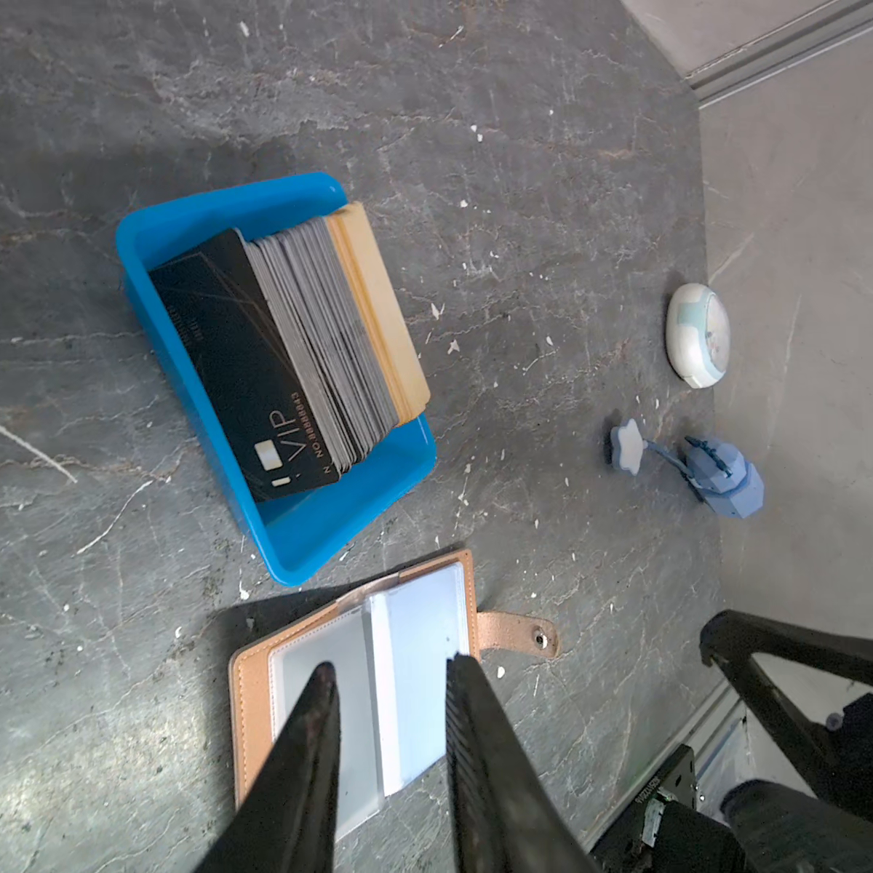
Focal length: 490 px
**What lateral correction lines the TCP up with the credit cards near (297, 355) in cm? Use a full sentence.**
The off-center distance of the credit cards near (297, 355) from the gripper centerline is 3.4 centimeters left.

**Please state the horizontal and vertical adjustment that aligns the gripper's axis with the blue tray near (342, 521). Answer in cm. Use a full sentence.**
To center the blue tray near (342, 521) on the tool axis, the gripper moves 2.1 centimeters left and 4.2 centimeters down.

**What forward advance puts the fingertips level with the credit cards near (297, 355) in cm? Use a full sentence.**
In the pointing direction, the distance still to close between the jaws and the credit cards near (297, 355) is 10.8 centimeters.

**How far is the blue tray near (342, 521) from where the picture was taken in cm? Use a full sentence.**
In this image, the depth of the blue tray near (342, 521) is roughly 20.5 centimeters.

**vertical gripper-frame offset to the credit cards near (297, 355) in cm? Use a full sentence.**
To bring the jaws onto the credit cards near (297, 355) vertically in the wrist view, the gripper should travel 2.6 centimeters up.

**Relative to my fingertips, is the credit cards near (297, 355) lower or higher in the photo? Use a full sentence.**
In the photo, the credit cards near (297, 355) appears higher than the fingertips.

